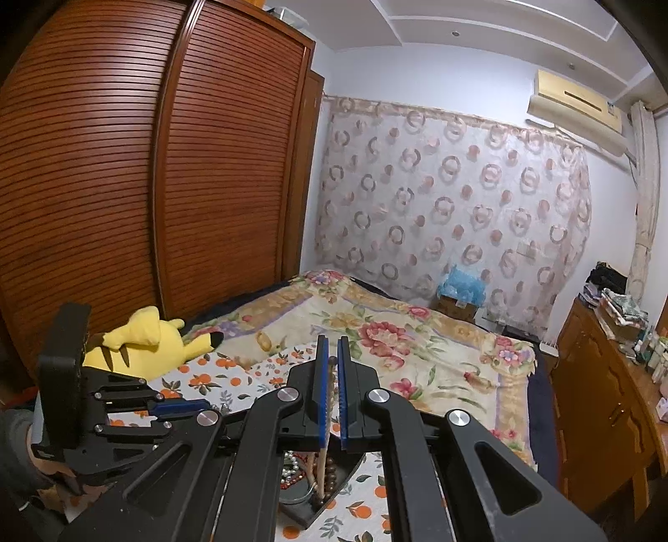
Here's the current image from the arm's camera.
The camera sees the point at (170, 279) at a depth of 33.4 inches.
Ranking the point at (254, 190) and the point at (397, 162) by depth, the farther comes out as the point at (397, 162).
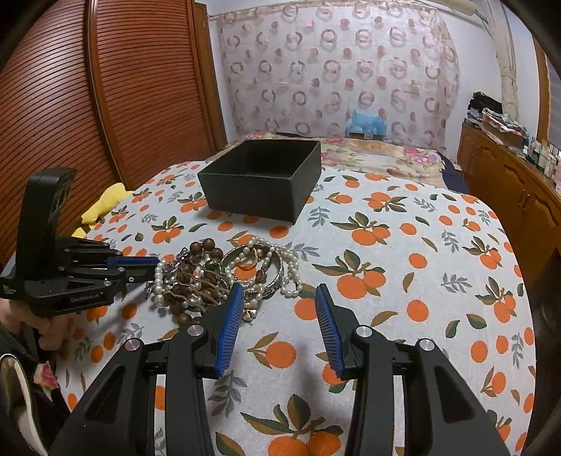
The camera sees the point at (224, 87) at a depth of 73.1 inches.
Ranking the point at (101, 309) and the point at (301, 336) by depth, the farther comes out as the point at (101, 309).
